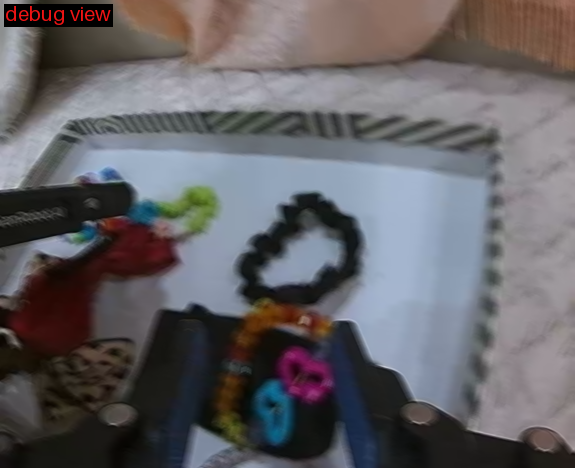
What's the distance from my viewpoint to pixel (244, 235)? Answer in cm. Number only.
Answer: 24.3
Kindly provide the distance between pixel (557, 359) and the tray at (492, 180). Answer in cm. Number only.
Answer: 9.1
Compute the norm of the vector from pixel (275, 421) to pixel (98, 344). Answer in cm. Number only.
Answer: 10.9
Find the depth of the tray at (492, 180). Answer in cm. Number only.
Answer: 18.7
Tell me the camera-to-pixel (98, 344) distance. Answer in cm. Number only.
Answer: 20.0
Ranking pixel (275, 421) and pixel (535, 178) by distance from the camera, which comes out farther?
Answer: pixel (535, 178)
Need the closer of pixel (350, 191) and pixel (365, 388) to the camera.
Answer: pixel (365, 388)
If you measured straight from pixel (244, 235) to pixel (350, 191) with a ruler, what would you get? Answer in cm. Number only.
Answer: 6.6
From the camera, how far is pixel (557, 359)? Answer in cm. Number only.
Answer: 15.6
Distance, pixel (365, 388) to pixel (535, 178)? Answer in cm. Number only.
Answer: 18.4
